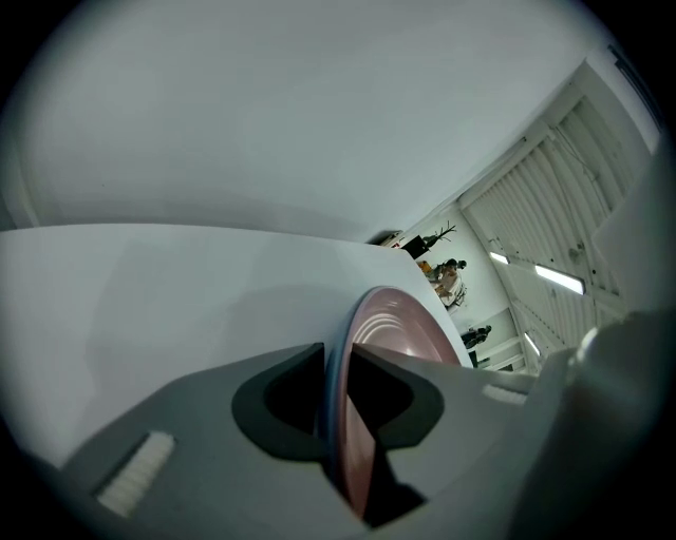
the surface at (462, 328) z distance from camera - 4283mm
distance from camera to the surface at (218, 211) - 186mm
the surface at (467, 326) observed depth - 4203mm
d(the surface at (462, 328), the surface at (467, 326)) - 192mm
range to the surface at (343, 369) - 83mm
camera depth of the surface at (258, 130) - 125mm
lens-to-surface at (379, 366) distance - 69mm
